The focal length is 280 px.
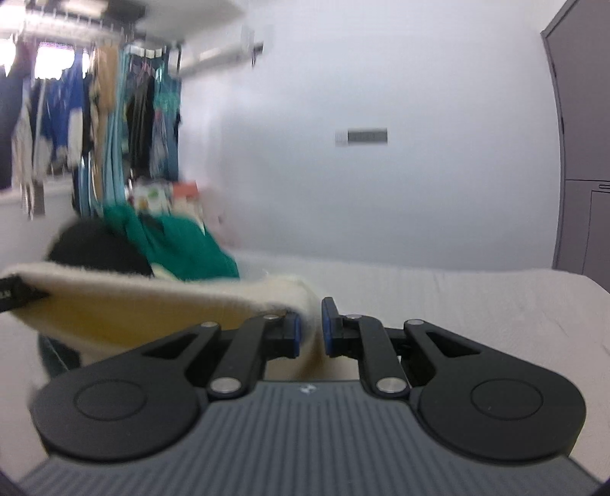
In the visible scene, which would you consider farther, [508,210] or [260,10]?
[260,10]

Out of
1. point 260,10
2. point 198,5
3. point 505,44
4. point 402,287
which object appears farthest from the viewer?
point 260,10

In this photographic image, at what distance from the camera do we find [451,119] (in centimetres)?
142.5

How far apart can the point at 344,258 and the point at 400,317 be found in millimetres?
1245

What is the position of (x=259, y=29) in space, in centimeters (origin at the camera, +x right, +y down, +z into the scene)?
(-39.7, -156.4, 170.1)

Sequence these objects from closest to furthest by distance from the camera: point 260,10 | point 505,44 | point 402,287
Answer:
point 402,287, point 505,44, point 260,10

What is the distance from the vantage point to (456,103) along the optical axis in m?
1.395

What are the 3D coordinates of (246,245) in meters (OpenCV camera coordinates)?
(-0.472, 0.071, 2.024)

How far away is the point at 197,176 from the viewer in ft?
6.862

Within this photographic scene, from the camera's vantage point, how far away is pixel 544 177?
1.267 meters

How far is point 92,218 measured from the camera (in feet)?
1.842

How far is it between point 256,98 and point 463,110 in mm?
1376

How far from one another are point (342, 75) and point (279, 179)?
80.8 cm

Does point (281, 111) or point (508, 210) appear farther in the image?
point (281, 111)

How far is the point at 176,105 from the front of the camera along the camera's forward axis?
5.520 ft

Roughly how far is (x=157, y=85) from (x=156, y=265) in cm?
151.8

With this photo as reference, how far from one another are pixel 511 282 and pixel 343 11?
189.8 centimetres

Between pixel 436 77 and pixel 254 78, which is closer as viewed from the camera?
pixel 436 77

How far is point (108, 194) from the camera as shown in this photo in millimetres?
1281

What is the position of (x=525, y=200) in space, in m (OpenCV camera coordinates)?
(1.281, -0.211, 1.341)

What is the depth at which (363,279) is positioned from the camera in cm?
76.8

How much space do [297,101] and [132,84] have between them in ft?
3.682

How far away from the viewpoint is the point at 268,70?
174.4cm
